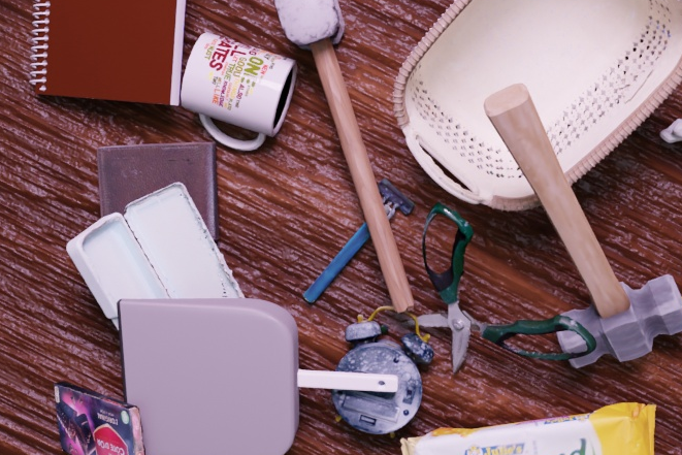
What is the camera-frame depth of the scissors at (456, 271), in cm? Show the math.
Edge pixels: (429, 212), (586, 354)
Actual size across the line of sight ≈ 19.6 cm
Apparent size = √((586 − 429)² + (354 − 212)²) = 212 px
Focal length ≈ 950 px
Depth = focal length × actual size / apparent size = 950 × 19.6 / 212 = 87.8 cm
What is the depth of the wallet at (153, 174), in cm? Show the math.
Edge pixels: (98, 191), (217, 191)
Actual size across the line of sight ≈ 11.7 cm
Apparent size = 217 − 98 = 119 px
Depth = focal length × actual size / apparent size = 950 × 11.7 / 119 = 93.4 cm
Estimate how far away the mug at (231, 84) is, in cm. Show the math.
Edge pixels: (182, 75), (288, 110)
Actual size across the line of sight ≈ 10.7 cm
Apparent size = √((288 − 182)² + (110 − 75)²) = 112 px
Depth = focal length × actual size / apparent size = 950 × 10.7 / 112 = 90.8 cm
